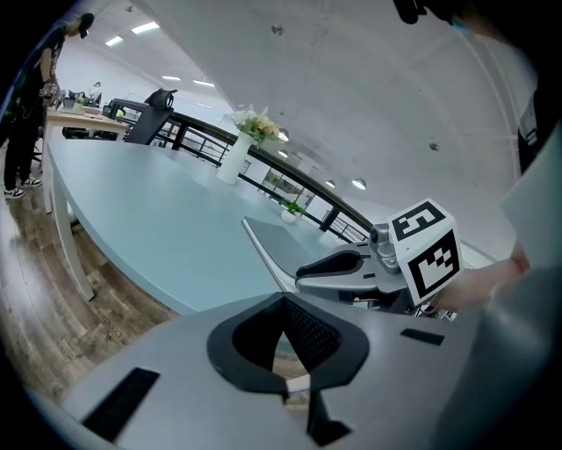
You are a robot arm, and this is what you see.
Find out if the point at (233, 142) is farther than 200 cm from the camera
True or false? False
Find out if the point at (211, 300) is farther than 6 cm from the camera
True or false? True
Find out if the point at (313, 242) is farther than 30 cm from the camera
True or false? True
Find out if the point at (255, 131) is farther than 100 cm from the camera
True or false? False
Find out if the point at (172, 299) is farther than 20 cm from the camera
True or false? False
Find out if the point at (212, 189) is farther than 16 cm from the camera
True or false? True
